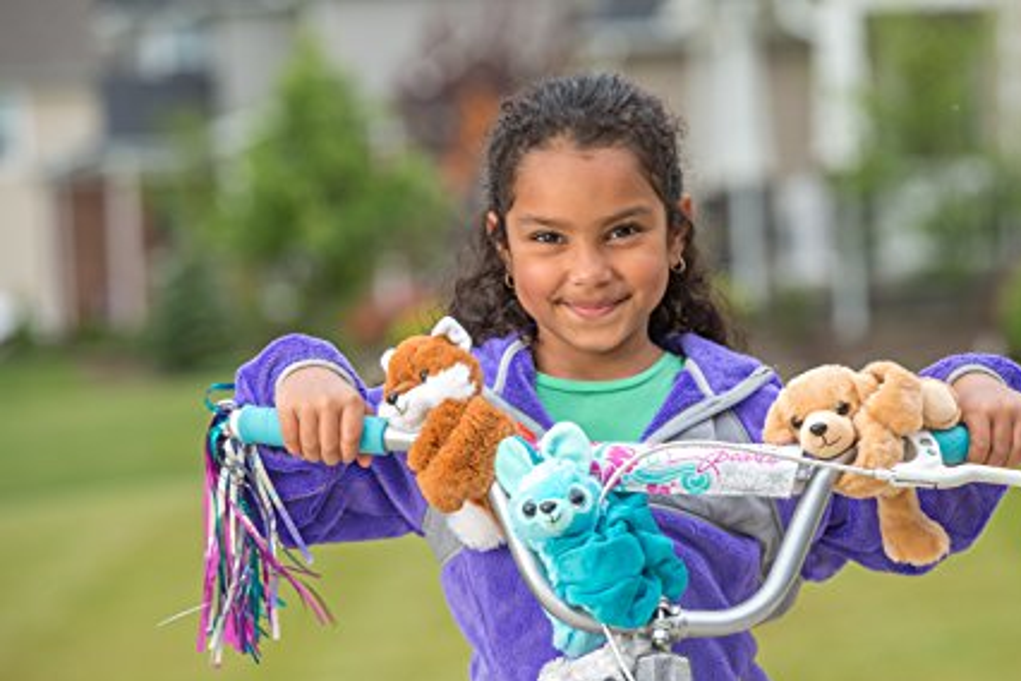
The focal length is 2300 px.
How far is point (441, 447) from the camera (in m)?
2.547
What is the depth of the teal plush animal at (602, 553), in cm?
238.9
